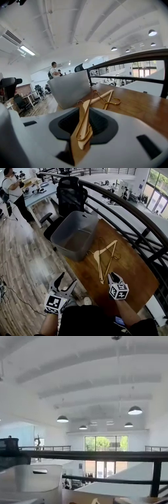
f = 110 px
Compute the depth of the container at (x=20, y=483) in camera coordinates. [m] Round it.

0.5 m from the camera.

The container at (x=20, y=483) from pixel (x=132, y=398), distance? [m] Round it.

Close to 5.5 m.

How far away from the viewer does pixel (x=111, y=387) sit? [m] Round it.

It's 4.7 m away.

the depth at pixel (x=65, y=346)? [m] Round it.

Estimated at 2.9 m.

